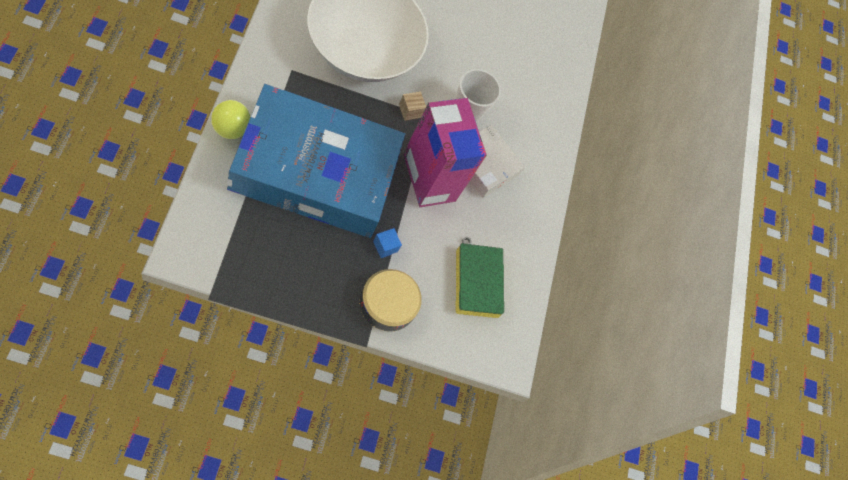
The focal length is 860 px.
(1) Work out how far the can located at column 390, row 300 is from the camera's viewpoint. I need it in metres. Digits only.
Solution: 1.21
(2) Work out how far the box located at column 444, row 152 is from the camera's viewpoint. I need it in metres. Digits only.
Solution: 1.18
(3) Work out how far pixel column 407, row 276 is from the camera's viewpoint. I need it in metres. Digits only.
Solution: 1.23
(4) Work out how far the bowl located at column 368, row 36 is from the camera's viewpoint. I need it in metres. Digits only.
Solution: 1.41
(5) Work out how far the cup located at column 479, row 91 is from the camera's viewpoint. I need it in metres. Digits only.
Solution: 1.39
